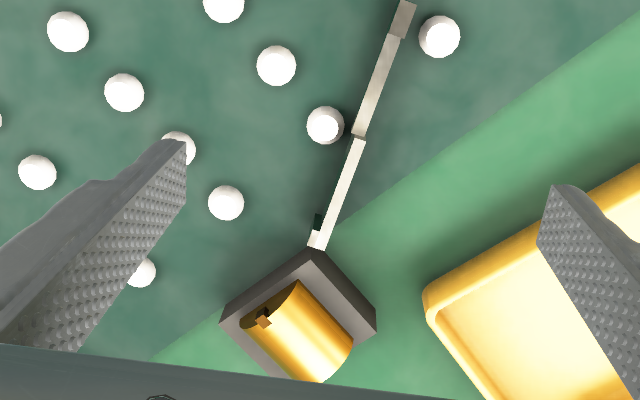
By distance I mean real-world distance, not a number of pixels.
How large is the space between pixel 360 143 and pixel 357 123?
1.1cm

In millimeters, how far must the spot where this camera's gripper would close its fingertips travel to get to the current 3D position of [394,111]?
107

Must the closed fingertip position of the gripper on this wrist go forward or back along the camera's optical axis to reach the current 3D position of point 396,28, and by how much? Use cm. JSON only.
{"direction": "forward", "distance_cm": 6.1}

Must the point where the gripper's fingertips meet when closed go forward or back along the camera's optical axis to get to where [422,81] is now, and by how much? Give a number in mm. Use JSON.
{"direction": "forward", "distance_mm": 88}

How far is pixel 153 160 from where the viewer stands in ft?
0.596

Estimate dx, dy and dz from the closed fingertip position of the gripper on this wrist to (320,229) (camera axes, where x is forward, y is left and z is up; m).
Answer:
(0.099, 0.015, -0.018)

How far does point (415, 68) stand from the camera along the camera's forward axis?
11.54 inches

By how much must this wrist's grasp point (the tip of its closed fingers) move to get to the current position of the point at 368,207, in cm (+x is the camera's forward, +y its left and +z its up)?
(12.0, -1.2, -0.7)

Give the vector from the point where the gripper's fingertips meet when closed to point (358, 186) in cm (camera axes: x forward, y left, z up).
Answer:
(11.1, -0.6, 0.5)

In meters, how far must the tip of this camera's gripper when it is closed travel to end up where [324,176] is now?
0.112

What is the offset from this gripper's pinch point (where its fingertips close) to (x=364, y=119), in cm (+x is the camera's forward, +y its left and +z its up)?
(8.2, -0.7, 3.8)

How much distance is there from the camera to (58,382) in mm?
73

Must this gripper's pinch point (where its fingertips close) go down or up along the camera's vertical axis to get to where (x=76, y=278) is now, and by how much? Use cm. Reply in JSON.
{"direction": "down", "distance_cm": 2.0}

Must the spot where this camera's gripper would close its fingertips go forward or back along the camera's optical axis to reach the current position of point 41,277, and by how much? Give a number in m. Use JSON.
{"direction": "back", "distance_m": 0.093}

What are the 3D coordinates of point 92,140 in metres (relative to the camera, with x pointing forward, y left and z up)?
(0.318, 0.126, 0.033)

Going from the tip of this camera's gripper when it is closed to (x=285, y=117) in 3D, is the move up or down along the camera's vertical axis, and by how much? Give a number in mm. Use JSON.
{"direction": "up", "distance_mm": 41}

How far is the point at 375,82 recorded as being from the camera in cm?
28.2

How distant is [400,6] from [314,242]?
0.417ft

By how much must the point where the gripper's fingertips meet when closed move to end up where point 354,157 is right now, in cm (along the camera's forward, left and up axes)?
(8.2, -0.2, 1.9)
